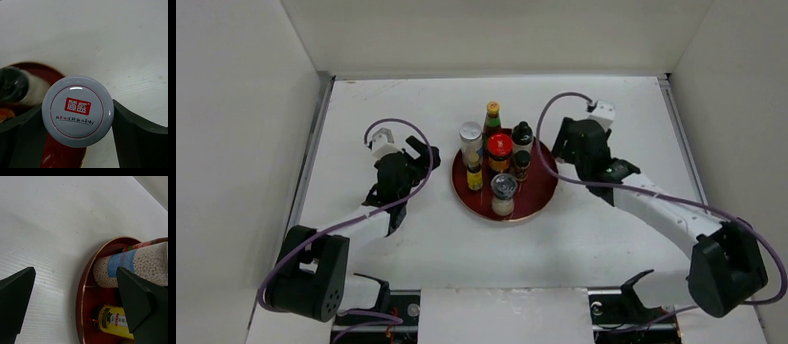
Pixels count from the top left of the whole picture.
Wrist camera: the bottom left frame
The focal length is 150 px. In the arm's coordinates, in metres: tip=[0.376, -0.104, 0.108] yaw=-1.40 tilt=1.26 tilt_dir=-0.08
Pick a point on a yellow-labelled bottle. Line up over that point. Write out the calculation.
Yellow-labelled bottle: pixel (113, 322)
Going straight down, the gripper lands at: (37, 279)
Error right in the picture: about 0.102 m
Error up in the picture: about -0.061 m
Picture right, in the arm's axes = (cos(yaw), sin(yaw)) = (cos(-1.40), sin(-1.40)) = (0.170, -0.985)
Picture up, in the arm's axes = (-sin(yaw), cos(yaw)) = (0.985, 0.170)
Move = error right * picture right + error up * picture up = 0.102 * (0.170, -0.985) + (-0.061) * (0.985, 0.170) = (-0.043, -0.111) m
Target = tip + move = (0.376, -0.104) + (-0.043, -0.111) = (0.333, -0.215) m
Distance to move = sqrt((-0.043)^2 + (-0.111)^2) = 0.119 m
Lined up before the move (within 0.02 m)? 0.119 >= 0.02, so no
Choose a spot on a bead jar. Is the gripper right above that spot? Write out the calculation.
Bead jar: pixel (141, 266)
Going straight down, the gripper lands at: (37, 279)
Error right in the picture: about 0.099 m
Error up in the picture: about 0.013 m
Picture right, in the arm's axes = (cos(yaw), sin(yaw)) = (cos(-1.40), sin(-1.40)) = (0.170, -0.985)
Picture up, in the arm's axes = (-sin(yaw), cos(yaw)) = (0.985, 0.170)
Move = error right * picture right + error up * picture up = 0.099 * (0.170, -0.985) + 0.013 * (0.985, 0.170) = (0.030, -0.095) m
Target = tip + move = (0.376, -0.104) + (0.030, -0.095) = (0.406, -0.199) m
Distance to move = sqrt(0.030^2 + (-0.095)^2) = 0.100 m
Lined up (within 0.02 m)? 0.100 >= 0.02, so no
